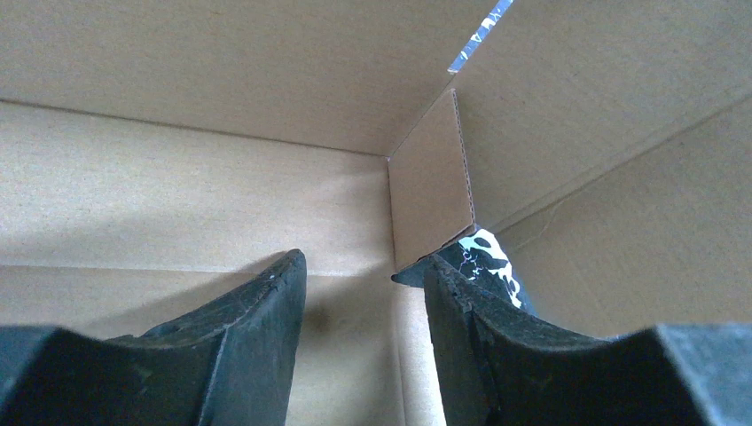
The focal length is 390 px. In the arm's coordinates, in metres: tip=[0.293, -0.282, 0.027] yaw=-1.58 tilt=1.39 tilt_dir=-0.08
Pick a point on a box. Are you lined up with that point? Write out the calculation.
Box: pixel (231, 130)
Where the gripper would land, going straight down: (353, 271)
Gap right in the picture ≈ -0.057 m
Gap up in the picture ≈ 0.053 m
Picture right, in the arm's axes = (cos(yaw), sin(yaw)) = (cos(-1.58), sin(-1.58)) = (-0.009, -1.000)
Picture up, in the arm's axes = (-sin(yaw), cos(yaw)) = (1.000, -0.009)
Move = gap right × picture right + gap up × picture up = -0.057 × (-0.009, -1.000) + 0.053 × (1.000, -0.009) = (0.054, 0.057) m
Goal = tip + move = (0.293, -0.282) + (0.054, 0.057) = (0.347, -0.225) m
Distance to move = √(0.054² + 0.057²) = 0.079 m
Lined up (within 0.02 m)? 0.079 ≥ 0.02, so no
